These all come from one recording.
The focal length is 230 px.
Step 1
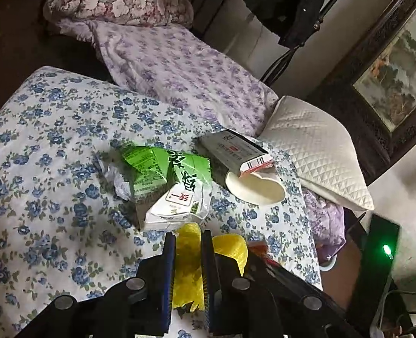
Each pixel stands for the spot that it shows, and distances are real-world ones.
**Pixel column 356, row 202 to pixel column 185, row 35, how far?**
120.4 cm.

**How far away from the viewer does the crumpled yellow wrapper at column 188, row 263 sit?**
11.8 cm.

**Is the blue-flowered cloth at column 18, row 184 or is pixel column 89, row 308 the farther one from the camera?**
The blue-flowered cloth at column 18, row 184.

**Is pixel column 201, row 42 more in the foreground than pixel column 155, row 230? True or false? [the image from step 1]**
False.

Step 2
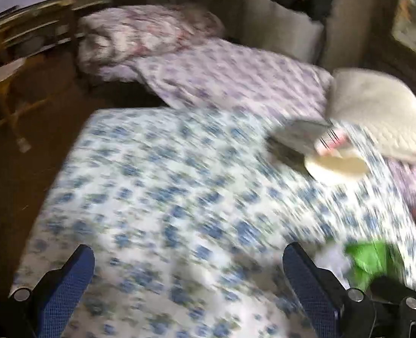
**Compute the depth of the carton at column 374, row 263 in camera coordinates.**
13.1 cm.

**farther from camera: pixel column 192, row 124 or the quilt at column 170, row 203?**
Pixel column 192, row 124.

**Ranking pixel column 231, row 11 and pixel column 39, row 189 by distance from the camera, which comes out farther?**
Pixel column 231, row 11.

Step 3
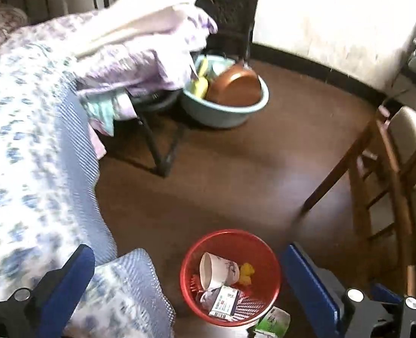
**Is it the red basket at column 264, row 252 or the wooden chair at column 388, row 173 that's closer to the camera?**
The wooden chair.

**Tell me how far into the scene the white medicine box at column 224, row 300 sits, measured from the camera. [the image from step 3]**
41.6 cm.

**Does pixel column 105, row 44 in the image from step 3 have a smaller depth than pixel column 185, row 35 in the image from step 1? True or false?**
True.

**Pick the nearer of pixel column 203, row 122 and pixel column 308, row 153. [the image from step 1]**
Pixel column 203, row 122.

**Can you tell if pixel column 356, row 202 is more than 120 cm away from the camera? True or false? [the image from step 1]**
False.

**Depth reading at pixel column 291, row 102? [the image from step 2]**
75.2 cm.

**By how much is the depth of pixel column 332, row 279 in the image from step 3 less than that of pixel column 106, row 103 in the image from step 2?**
124.7 cm.

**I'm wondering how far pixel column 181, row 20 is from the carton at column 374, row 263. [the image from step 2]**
137.7 cm.

